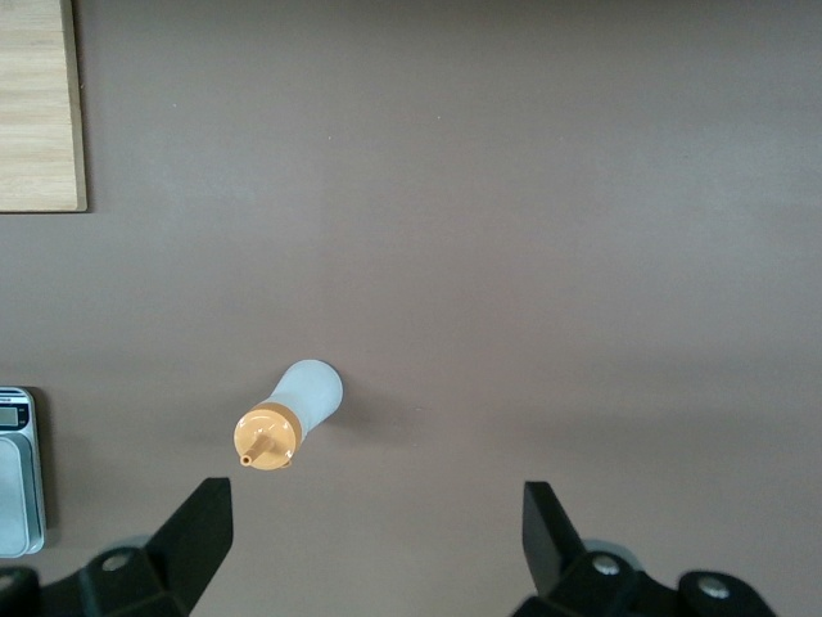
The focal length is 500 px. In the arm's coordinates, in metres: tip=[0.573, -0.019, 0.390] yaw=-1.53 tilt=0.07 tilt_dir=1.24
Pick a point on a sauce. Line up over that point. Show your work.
Sauce: pixel (287, 414)
Where the gripper would land: (422, 332)
Gap right in the picture ≈ -0.109 m
Gap up in the picture ≈ -0.049 m
Picture right, in the arm's axes = (cos(yaw), sin(yaw)) = (cos(-1.53), sin(-1.53)) = (0.041, -0.999)
Picture up, in the arm's axes = (-sin(yaw), cos(yaw)) = (0.999, 0.041)
Move = gap right × picture right + gap up × picture up = -0.109 × (0.041, -0.999) + (-0.049) × (0.999, 0.041) = (-0.053, 0.107) m
Target = tip + move = (0.573, -0.019) + (-0.053, 0.107) = (0.520, 0.088) m
Length of the move = √((-0.053)² + 0.107²) = 0.119 m
Lined up before moving (within 0.02 m)? 0.119 ≥ 0.02, so no
